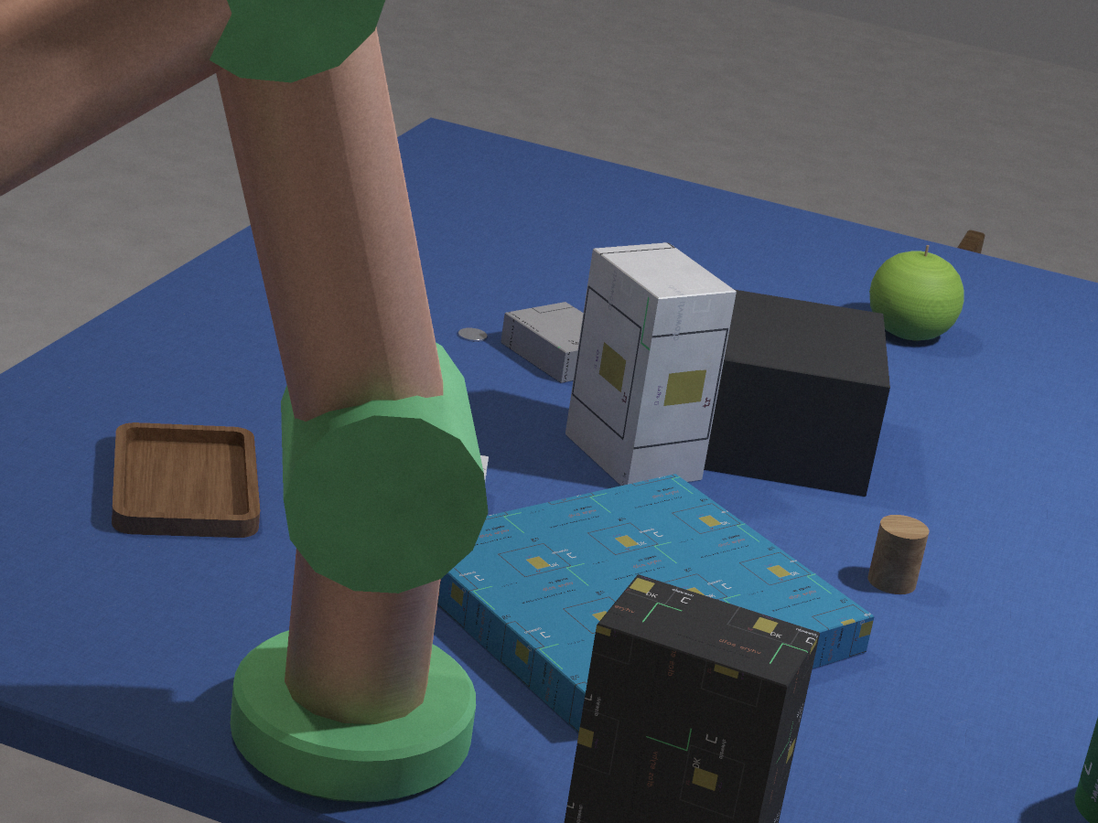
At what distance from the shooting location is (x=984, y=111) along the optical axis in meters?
5.197

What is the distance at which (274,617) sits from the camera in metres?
1.325

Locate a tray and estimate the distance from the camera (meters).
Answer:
[185, 481], 1.464 meters

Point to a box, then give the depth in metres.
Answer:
(649, 362), 1.499 metres

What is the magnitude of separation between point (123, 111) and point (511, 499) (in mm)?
612

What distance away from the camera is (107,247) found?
12.054ft

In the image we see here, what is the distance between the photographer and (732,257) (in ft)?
6.611

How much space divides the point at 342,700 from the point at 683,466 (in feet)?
1.535

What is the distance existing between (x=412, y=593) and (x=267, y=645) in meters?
0.132

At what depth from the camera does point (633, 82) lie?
5.019 m

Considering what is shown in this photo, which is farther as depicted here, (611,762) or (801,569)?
(801,569)

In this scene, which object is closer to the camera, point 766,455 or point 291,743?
point 291,743

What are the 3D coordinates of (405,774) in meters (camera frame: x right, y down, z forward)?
(-0.080, 0.203, 1.160)

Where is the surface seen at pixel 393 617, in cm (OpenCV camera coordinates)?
(-8.5, 11.4, 114.5)

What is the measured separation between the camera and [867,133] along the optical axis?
489.7cm

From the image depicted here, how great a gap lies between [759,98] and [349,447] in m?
4.089

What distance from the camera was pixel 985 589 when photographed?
1481 mm

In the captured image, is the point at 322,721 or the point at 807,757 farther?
the point at 807,757

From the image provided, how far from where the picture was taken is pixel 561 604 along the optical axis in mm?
1328
